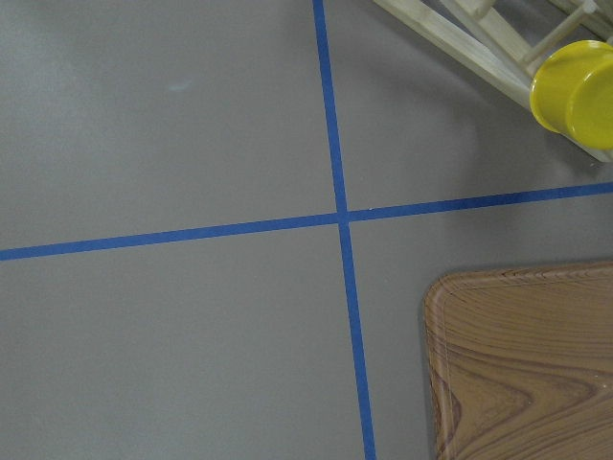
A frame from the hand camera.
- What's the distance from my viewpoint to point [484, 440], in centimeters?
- roughly 39.3 centimeters
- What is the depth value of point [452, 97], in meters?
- roughly 0.422 meters
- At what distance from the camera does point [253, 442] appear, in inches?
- roughly 16.2 inches
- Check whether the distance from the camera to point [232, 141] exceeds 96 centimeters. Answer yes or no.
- no
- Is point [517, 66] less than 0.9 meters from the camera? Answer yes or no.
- yes
